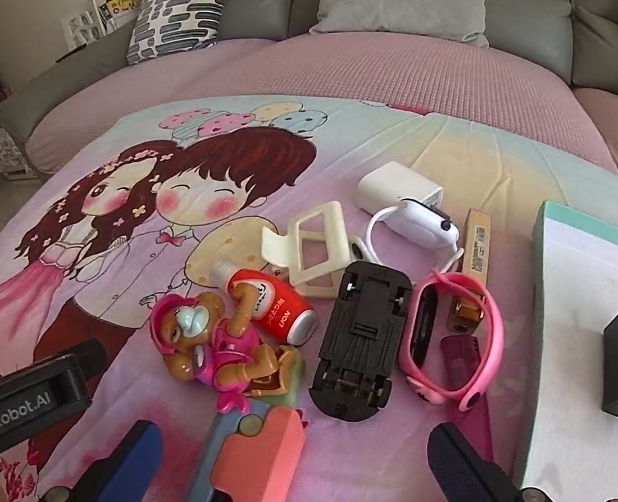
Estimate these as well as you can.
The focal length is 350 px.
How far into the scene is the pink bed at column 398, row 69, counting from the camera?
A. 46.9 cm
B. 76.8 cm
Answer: A. 46.9 cm
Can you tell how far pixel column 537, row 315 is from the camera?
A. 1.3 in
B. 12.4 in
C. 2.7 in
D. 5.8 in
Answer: D. 5.8 in
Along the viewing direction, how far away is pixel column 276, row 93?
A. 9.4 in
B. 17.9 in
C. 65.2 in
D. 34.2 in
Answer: B. 17.9 in
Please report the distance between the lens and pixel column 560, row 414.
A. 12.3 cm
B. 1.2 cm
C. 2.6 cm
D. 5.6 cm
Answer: A. 12.3 cm
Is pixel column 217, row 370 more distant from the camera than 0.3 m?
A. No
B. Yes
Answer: A. No
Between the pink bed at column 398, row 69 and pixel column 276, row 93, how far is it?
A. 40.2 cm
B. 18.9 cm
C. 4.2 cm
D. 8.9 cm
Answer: B. 18.9 cm
